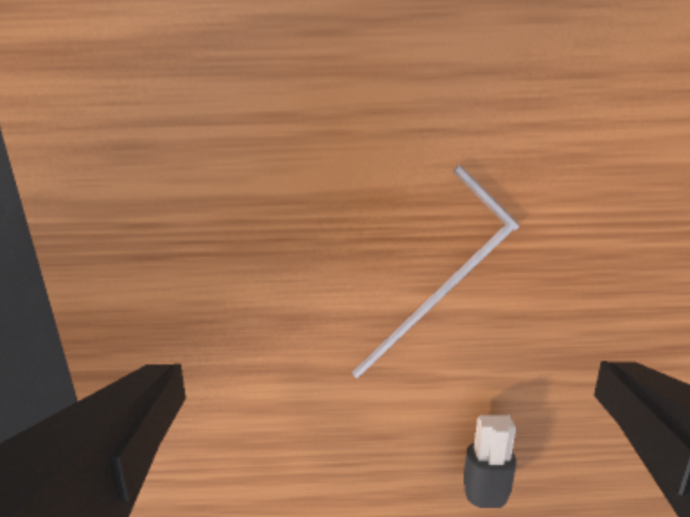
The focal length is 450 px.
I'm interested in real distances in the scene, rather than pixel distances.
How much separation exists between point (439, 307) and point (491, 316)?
0.018m

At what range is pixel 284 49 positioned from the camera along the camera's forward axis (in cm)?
12.7

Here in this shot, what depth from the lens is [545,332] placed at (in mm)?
155

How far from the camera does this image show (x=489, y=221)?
14.2 centimetres

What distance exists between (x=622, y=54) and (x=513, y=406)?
0.119 metres

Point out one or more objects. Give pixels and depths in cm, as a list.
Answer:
- plug (491, 462): 15.7 cm
- hex key (457, 275): 14.5 cm

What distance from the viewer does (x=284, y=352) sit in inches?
6.21

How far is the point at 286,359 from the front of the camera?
0.520 ft

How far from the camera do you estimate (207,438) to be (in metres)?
0.169

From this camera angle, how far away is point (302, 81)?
13.0 centimetres

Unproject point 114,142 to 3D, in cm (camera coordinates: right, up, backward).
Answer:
(-6.8, 3.4, -13.6)

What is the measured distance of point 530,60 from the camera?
5.02 inches

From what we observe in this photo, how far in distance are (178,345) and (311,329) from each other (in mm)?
47

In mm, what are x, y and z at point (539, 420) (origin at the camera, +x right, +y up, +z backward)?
(73, -61, -166)
